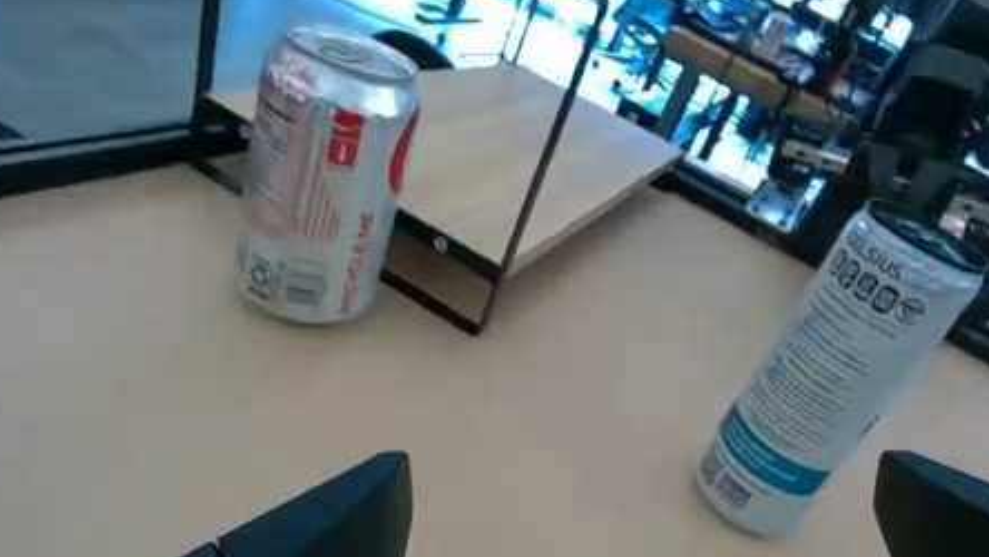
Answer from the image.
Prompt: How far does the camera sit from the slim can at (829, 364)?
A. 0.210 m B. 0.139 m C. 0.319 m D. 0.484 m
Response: C. 0.319 m

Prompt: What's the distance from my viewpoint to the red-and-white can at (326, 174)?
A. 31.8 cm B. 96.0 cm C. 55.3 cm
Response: A. 31.8 cm

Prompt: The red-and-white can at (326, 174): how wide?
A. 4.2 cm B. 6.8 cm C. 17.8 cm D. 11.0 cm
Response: B. 6.8 cm

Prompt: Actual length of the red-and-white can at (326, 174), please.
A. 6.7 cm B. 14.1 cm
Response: B. 14.1 cm

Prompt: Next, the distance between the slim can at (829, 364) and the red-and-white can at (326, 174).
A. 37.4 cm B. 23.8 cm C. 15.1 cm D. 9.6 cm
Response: B. 23.8 cm

